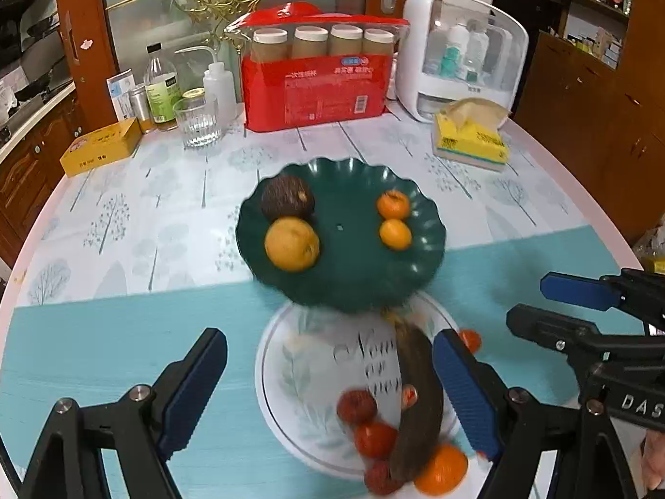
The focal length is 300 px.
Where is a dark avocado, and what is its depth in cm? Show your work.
Pixel: (286, 195)
Endpoints: (261, 199), (313, 195)
Apparent span = √((313 - 261)² + (199 - 195)²) = 52 px
Real span ≈ 5.6 cm
Distance = focal length × real span / apparent span = 300 × 5.6 / 52 = 32.3 cm
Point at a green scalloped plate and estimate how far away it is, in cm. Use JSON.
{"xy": [356, 273], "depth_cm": 31.3}
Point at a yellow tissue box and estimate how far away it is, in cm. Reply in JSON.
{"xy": [111, 143], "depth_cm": 44.5}
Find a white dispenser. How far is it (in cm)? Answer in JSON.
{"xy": [496, 51], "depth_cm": 45.0}
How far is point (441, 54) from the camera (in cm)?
52.3
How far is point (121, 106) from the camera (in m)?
0.502
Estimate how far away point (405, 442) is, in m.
0.174
